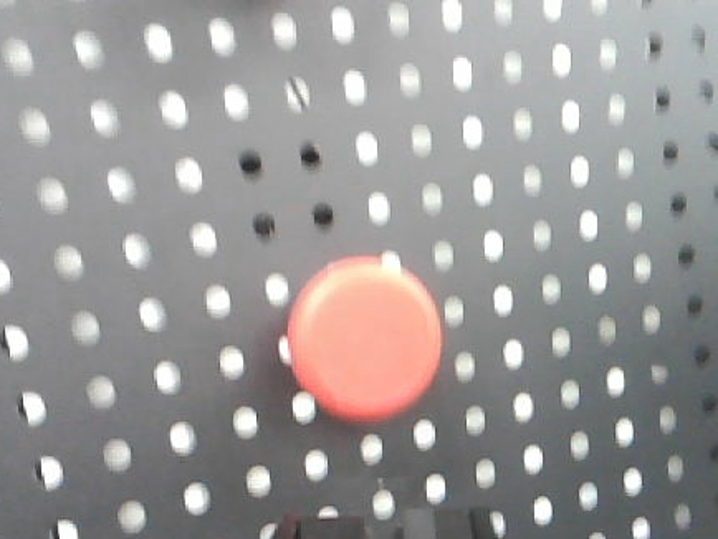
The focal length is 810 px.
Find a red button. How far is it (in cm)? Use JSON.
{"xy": [364, 323], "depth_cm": 20.1}
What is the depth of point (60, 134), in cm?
19.2
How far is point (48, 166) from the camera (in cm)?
19.2
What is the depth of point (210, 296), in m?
0.206
